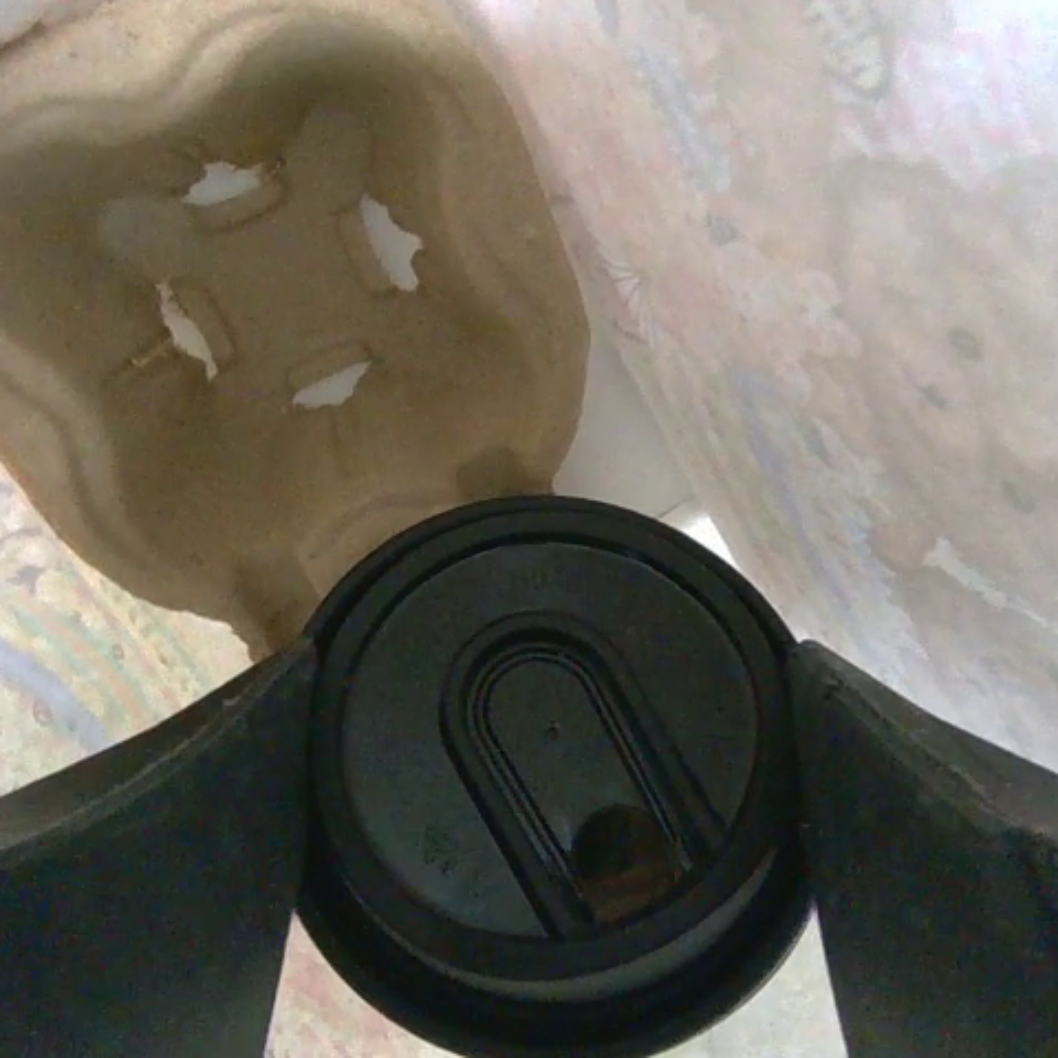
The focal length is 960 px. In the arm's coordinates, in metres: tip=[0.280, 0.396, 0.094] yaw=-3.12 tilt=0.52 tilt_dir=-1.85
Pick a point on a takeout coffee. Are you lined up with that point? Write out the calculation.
Takeout coffee: pixel (558, 761)
Where the gripper would land: (552, 657)
Gap right in the image ~ -0.002 m
Gap up in the image ~ -0.005 m
Image right, in the arm's axes = (cos(yaw), sin(yaw)) = (cos(-3.12), sin(-3.12)) = (-1.000, -0.022)
Image up, in the arm's axes = (-sin(yaw), cos(yaw)) = (0.022, -1.000)
Move = gap right * image right + gap up * image up = -0.002 * (-1.000, -0.022) + (-0.005) * (0.022, -1.000) = (0.002, 0.005) m
New position = tip + move = (0.280, 0.396) + (0.002, 0.005) = (0.282, 0.401) m
Length of the move = sqrt(0.002**2 + 0.005**2) = 0.005 m
Lined up (within 0.02 m)? 0.005 < 0.02, so yes
